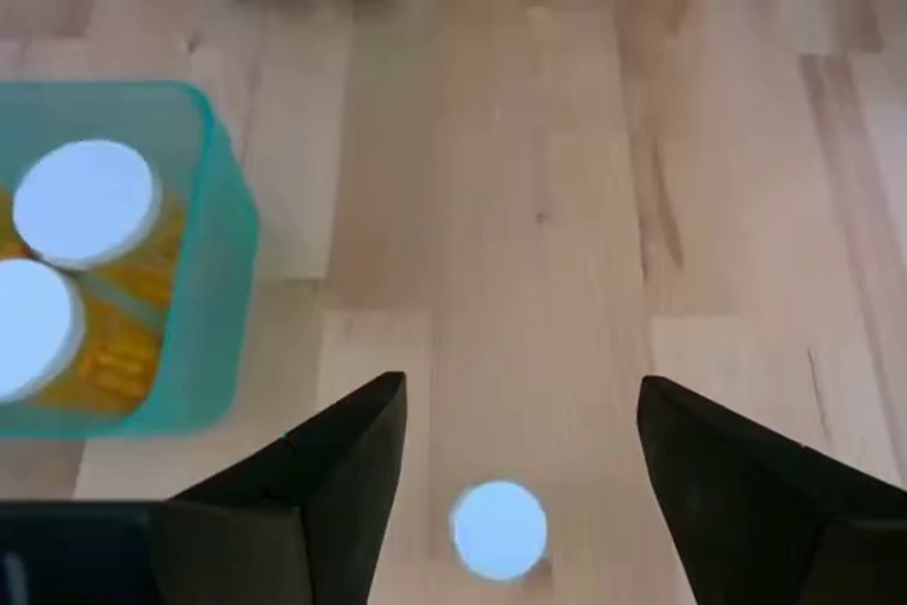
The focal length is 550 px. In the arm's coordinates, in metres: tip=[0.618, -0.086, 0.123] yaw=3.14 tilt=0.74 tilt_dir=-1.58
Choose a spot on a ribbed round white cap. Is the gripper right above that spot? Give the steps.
Ribbed round white cap: pixel (498, 513)
Going straight down, the gripper lands at: (500, 467)
Offset right in the picture: about -0.003 m
Offset up in the picture: about -0.020 m
Picture right, in the arm's axes = (cos(yaw), sin(yaw)) = (cos(3.14), sin(3.14)) = (-1.000, 0.002)
Picture up, in the arm's axes = (-sin(yaw), cos(yaw)) = (-0.002, -1.000)
Move = offset right * picture right + offset up * picture up = -0.003 * (-1.000, 0.002) + (-0.020) * (-0.002, -1.000) = (0.003, 0.020) m
Goal = tip + move = (0.618, -0.086) + (0.003, 0.020) = (0.621, -0.066) m
Distance to move = sqrt(0.003^2 + 0.020^2) = 0.02022 m
Lined up (within 0.02 m)? 0.02022 >= 0.02, so no
